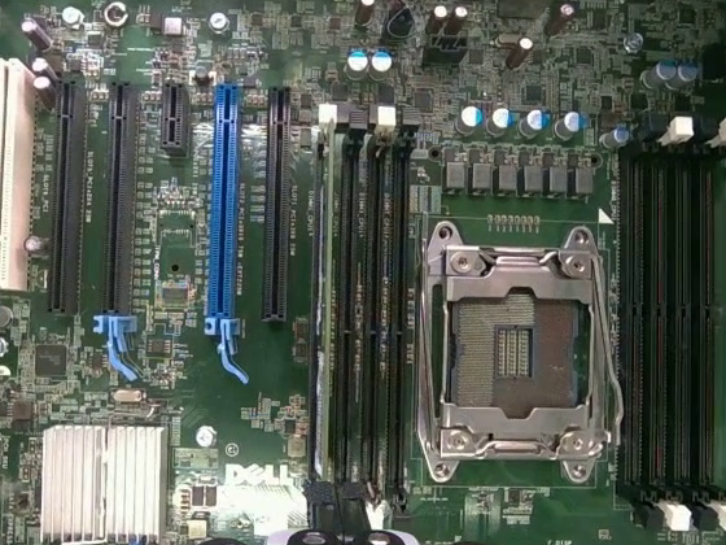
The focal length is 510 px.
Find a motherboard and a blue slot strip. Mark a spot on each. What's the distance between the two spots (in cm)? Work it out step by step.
Motherboard: at (390, 243), depth ≈ 20.3 cm
Blue slot strip: at (221, 314), depth ≈ 19.1 cm
Difference across the image ≈ 7.1 cm
Depth difference = 20.3 − 19.1 = 1.2 cm
Distance = √(difference across the image² + depth difference²) = √(7.1² + 1.2²) = 7.2 cm
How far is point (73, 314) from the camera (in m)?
0.199
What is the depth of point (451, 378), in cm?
20.0
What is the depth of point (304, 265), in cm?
20.3
